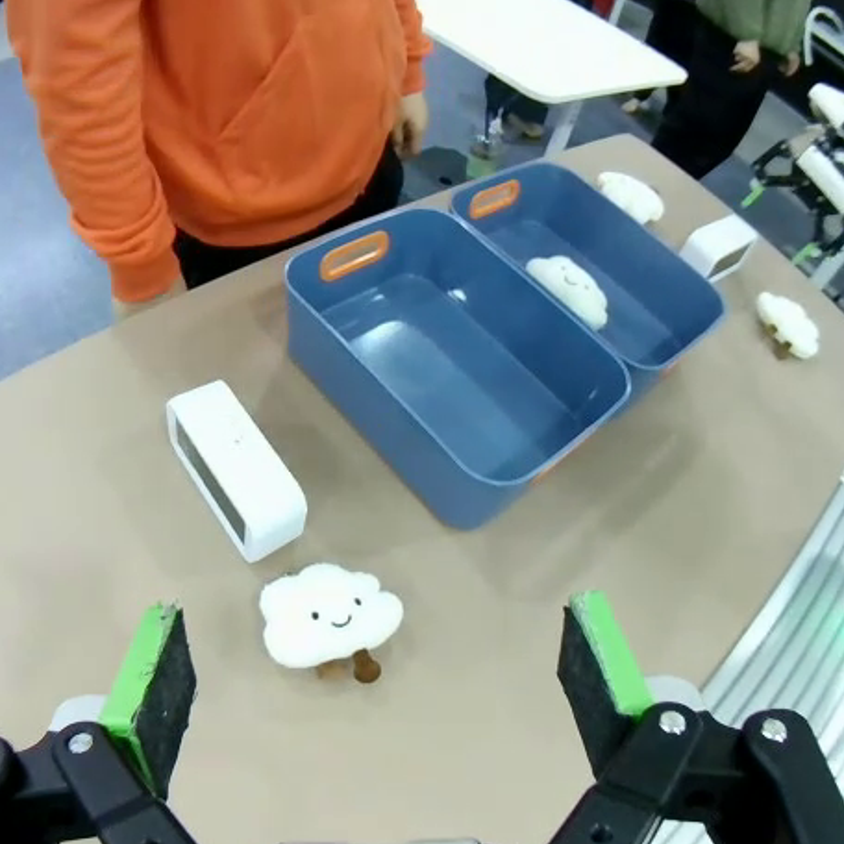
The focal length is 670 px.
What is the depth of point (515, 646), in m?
0.506
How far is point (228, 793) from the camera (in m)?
0.412
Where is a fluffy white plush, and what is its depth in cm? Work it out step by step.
Position in the image: (326, 611)
Endpoints: (264, 628), (395, 594)
Size in the image = sqrt((395 - 264)^2 + (628 - 594)^2) = 135 px
Actual size ≈ 9.7 cm
Distance from the camera = focal length * actual size / size in the image = 670 * 9.7 / 135 = 48.1 cm
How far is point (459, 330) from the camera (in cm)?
67.1
